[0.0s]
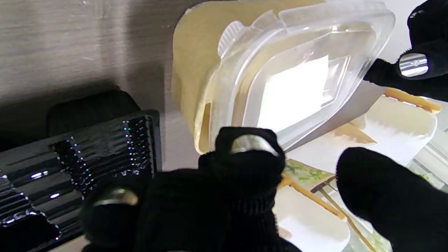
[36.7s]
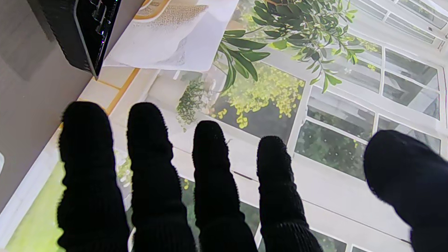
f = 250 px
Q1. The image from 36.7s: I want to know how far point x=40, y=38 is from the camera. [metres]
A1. 0.304

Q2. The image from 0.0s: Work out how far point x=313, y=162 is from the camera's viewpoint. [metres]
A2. 0.583

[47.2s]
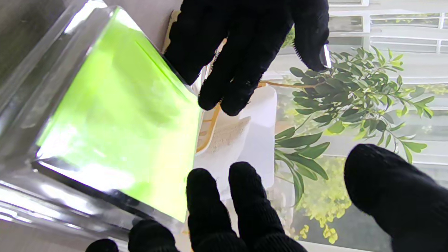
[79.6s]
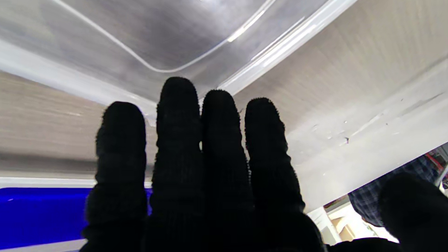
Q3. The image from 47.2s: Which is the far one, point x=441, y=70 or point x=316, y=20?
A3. point x=441, y=70

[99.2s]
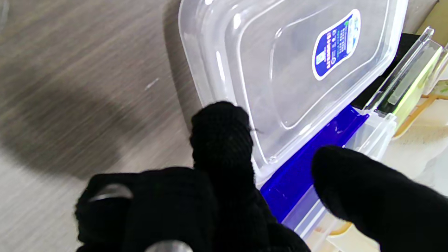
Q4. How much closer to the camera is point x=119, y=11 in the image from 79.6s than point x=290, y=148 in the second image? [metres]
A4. 0.463

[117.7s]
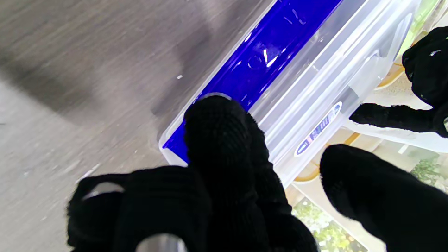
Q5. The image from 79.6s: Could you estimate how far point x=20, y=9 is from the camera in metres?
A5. 0.081

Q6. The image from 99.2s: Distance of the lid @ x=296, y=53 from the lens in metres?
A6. 0.189

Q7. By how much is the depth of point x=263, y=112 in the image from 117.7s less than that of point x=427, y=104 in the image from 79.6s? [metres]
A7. 0.239

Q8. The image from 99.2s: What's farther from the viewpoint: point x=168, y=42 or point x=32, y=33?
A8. point x=168, y=42

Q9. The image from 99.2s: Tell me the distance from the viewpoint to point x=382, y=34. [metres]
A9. 0.269

